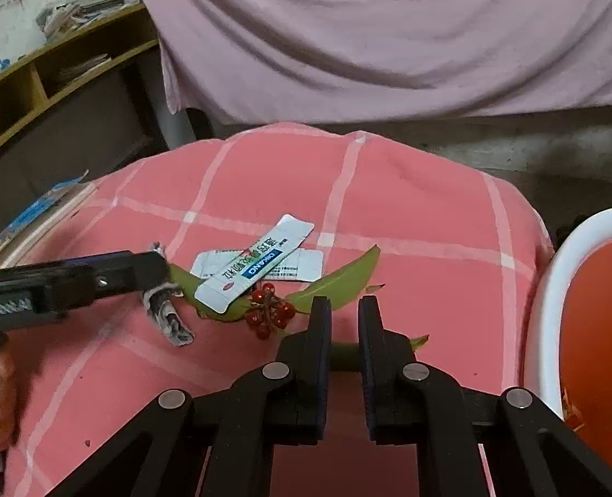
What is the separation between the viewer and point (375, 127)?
38.28 inches

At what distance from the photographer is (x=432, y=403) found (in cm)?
6.4

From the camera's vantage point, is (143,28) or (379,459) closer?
(379,459)

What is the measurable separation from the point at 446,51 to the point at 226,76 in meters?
0.628

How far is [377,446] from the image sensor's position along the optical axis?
11.0 centimetres

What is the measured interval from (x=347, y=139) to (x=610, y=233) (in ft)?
0.696

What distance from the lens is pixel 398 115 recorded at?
83.7 cm

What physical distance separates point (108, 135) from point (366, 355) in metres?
1.385

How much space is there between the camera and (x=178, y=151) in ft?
1.001

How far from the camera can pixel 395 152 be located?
23.0 cm

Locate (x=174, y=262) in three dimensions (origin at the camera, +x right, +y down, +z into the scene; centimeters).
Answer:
(-8.6, 1.0, 20.7)

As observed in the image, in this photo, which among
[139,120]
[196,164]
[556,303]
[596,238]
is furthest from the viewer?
[139,120]

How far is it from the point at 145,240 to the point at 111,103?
1.217 m

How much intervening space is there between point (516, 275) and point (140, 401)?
0.661 ft

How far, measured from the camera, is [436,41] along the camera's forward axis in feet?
2.216

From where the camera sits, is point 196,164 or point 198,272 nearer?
point 198,272

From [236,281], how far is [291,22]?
32.89 inches

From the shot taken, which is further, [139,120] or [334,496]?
[139,120]

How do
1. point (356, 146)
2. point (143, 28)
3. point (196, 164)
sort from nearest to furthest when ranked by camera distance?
1. point (356, 146)
2. point (196, 164)
3. point (143, 28)

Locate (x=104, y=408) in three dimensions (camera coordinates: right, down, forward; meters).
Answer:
(-0.102, 0.081, 0.133)

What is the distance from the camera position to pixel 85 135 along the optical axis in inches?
39.88

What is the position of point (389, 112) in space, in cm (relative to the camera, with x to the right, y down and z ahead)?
(22.4, -36.7, 83.9)

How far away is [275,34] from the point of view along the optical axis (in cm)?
77.7
